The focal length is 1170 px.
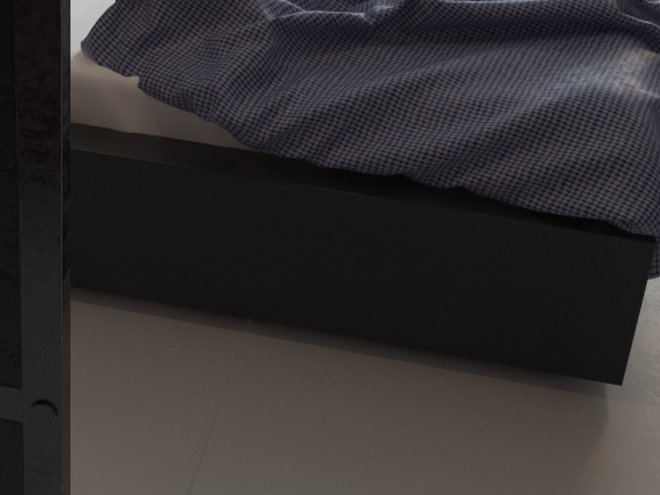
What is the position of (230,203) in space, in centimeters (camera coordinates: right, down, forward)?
(-18, -8, 210)

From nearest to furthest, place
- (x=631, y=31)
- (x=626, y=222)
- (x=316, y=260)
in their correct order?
(x=626, y=222), (x=316, y=260), (x=631, y=31)

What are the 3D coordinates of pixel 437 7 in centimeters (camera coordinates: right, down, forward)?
(21, -45, 220)

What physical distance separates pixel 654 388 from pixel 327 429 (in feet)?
2.05

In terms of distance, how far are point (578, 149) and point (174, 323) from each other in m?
0.81

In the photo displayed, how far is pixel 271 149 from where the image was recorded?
2.09 metres

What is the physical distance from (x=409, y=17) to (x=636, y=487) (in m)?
0.92

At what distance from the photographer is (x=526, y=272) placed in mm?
2085

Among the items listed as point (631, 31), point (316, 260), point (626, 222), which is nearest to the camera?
point (626, 222)

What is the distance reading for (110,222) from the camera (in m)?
2.16

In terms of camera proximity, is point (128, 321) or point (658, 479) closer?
point (658, 479)

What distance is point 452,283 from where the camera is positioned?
2121mm

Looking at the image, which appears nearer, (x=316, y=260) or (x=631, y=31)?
(x=316, y=260)

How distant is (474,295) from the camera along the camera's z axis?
6.98 feet

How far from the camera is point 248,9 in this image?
2.13m

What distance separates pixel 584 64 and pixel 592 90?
0.37 ft

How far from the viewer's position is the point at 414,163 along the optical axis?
6.68ft

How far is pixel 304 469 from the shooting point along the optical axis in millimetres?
1970

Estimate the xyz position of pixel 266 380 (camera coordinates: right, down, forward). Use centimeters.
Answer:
(-11, 23, 214)

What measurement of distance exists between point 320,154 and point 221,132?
20 cm

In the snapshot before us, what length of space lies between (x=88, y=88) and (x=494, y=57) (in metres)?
0.76

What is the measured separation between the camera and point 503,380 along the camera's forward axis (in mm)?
2214
